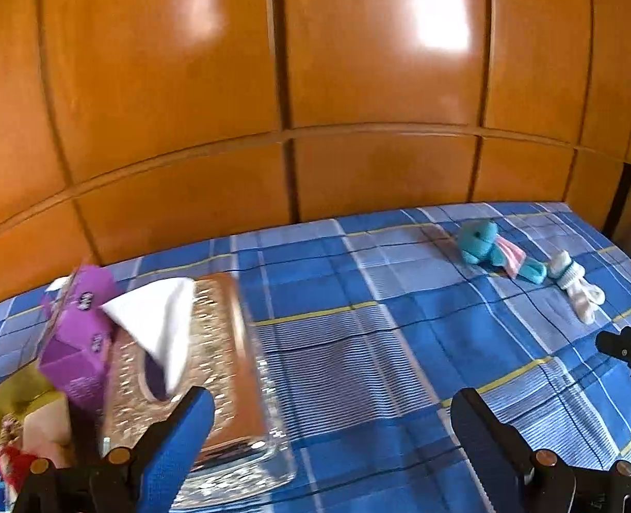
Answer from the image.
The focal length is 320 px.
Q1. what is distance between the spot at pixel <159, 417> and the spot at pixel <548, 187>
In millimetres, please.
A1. 943

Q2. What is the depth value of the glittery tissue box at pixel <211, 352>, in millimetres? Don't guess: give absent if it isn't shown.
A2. 194

